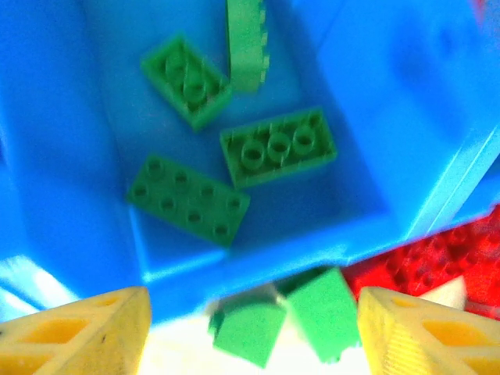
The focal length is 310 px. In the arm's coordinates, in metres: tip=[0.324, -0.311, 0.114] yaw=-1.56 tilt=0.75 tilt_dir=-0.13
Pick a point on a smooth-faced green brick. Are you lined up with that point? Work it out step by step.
Smooth-faced green brick: at (245, 331)
Spot straight below the gripper: (241, 276)
Offset right in the picture ≈ 0.006 m
Offset up in the picture ≈ -0.028 m
Picture right, in the arm's axes = (cos(yaw), sin(yaw)) = (cos(-1.56), sin(-1.56)) = (0.011, -1.000)
Picture up, in the arm's axes = (-sin(yaw), cos(yaw)) = (1.000, 0.011)
Move = offset right · picture right + offset up · picture up = 0.006 · (0.011, -1.000) + (-0.028) · (1.000, 0.011) = (-0.028, -0.006) m
Target = tip + move = (0.324, -0.311) + (-0.028, -0.006) = (0.296, -0.317) m
Distance to move = √((-0.028)² + (-0.006)²) = 0.029 m
Lined up (within 0.02 m)? 0.029 ≥ 0.02, so no
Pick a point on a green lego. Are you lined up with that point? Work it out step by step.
Green lego: at (268, 150)
Spot straight below the gripper: (241, 276)
Offset right in the picture ≈ 0.018 m
Offset up in the picture ≈ 0.070 m
Picture right, in the arm's axes = (cos(yaw), sin(yaw)) = (cos(-1.56), sin(-1.56)) = (0.011, -1.000)
Picture up, in the arm's axes = (-sin(yaw), cos(yaw)) = (1.000, 0.011)
Move = offset right · picture right + offset up · picture up = 0.018 · (0.011, -1.000) + 0.070 · (1.000, 0.011) = (0.070, -0.017) m
Target = tip + move = (0.324, -0.311) + (0.070, -0.017) = (0.394, -0.328) m
Distance to move = √(0.070² + (-0.017)²) = 0.072 m
Lined up (within 0.02 m)? 0.072 ≥ 0.02, so no
